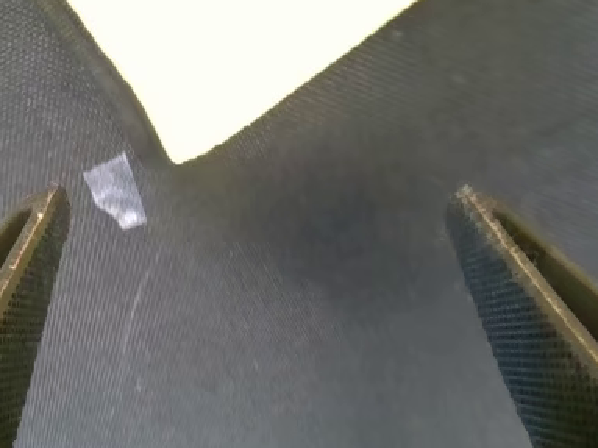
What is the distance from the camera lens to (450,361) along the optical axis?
0.737 ft

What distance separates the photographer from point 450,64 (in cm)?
16.8

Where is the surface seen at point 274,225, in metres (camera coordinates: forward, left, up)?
(0.186, 0.010, -0.001)

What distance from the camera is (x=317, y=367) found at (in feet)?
0.718

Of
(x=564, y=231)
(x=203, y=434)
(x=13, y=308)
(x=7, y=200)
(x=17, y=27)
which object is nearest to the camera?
(x=13, y=308)

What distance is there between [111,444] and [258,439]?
7.0 centimetres

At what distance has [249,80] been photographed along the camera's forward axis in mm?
152

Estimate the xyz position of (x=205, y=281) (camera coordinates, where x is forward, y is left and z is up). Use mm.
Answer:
(193, 37, -23)

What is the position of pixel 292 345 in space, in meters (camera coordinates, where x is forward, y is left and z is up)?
(0.212, 0.003, -0.051)

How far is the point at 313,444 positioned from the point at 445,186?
135mm

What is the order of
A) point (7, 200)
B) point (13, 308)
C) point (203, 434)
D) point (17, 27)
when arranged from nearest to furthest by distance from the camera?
point (13, 308)
point (17, 27)
point (7, 200)
point (203, 434)

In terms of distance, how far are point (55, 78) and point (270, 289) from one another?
109mm

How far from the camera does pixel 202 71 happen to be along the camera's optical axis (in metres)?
0.151

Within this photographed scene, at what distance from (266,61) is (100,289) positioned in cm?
10.8

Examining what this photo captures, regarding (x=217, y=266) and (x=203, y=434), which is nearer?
(x=217, y=266)

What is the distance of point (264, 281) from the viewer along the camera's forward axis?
19.6 cm

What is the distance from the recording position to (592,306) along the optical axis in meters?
0.096

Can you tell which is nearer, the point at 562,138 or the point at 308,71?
the point at 308,71

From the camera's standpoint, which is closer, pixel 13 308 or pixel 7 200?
pixel 13 308

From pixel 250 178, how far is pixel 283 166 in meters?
0.012

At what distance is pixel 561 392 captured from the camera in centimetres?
8.9

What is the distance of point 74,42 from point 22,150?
42mm

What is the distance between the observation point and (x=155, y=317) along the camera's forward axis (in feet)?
0.650
